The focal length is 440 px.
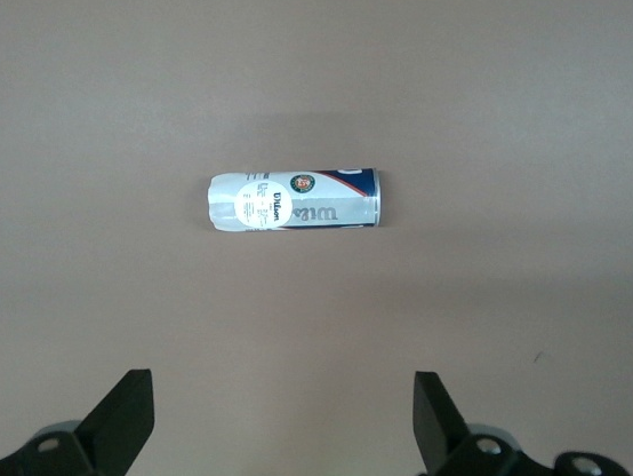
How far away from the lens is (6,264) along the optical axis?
2.046ft

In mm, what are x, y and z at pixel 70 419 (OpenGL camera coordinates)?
(-371, -273, -662)

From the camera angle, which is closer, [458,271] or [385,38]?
[385,38]

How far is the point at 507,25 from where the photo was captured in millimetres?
572

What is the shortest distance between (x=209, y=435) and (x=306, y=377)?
174mm

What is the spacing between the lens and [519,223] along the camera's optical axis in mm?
615

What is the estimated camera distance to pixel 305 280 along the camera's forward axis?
628 millimetres

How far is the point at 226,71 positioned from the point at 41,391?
54.2cm

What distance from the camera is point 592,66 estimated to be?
0.581m

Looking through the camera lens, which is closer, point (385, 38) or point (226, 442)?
point (385, 38)

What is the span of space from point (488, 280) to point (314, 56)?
39.0cm

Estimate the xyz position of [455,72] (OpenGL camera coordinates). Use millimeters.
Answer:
(184, 219, -582)

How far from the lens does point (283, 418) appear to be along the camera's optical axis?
0.662 metres

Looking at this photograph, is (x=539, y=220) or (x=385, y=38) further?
(x=539, y=220)

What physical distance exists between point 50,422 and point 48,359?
0.101m

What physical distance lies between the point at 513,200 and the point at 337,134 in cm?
25.9

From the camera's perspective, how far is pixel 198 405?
659mm

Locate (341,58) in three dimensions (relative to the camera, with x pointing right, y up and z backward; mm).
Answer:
(32, 236, -579)

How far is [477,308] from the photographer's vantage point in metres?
0.634

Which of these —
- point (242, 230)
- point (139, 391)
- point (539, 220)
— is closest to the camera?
point (139, 391)

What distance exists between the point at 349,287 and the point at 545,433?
1.220ft

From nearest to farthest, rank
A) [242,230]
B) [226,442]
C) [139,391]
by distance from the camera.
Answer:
[139,391], [242,230], [226,442]

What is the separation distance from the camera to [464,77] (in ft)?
1.913
